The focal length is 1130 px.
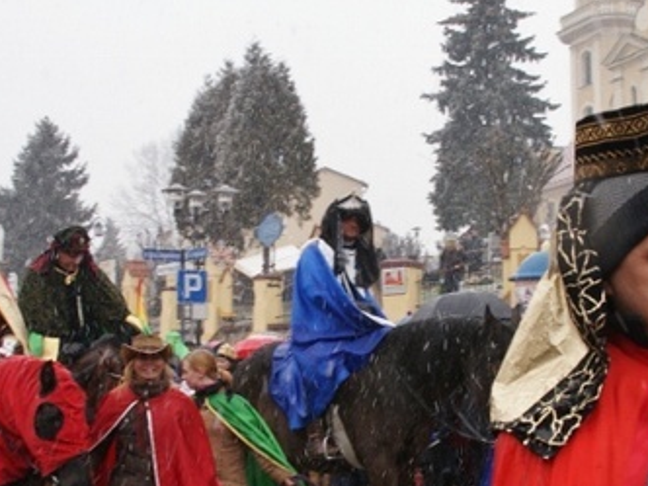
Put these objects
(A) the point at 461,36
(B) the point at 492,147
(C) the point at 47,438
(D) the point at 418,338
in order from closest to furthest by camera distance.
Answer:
(C) the point at 47,438 < (D) the point at 418,338 < (B) the point at 492,147 < (A) the point at 461,36

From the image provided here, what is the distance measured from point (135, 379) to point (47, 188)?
59.6 m

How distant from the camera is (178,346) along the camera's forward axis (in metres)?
8.56

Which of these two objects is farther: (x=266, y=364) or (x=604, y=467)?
(x=266, y=364)

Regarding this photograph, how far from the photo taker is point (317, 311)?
8.64m

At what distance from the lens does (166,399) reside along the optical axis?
678 centimetres

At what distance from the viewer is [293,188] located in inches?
1828

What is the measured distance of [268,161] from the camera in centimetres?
4609

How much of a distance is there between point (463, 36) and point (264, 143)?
40.6ft

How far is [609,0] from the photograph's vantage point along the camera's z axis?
72.8 metres

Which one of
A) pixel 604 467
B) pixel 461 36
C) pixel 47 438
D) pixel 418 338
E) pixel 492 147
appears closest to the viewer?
pixel 604 467

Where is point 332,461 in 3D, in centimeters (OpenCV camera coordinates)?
(7, 173, 889)

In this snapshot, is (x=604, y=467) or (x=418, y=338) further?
(x=418, y=338)

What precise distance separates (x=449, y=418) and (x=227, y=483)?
5.81 ft

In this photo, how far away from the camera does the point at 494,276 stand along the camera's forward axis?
27.5m

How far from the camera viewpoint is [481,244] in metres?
36.6

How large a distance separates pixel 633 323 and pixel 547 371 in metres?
0.18

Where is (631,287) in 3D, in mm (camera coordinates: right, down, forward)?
(534, 78, 1946)

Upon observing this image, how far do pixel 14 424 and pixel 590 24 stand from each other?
67435 millimetres

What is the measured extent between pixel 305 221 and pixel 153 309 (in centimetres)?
1292

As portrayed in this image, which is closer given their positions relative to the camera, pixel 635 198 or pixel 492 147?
pixel 635 198

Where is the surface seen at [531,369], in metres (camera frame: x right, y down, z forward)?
(0.39, 0.24, 2.13)

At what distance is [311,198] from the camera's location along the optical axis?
4752cm
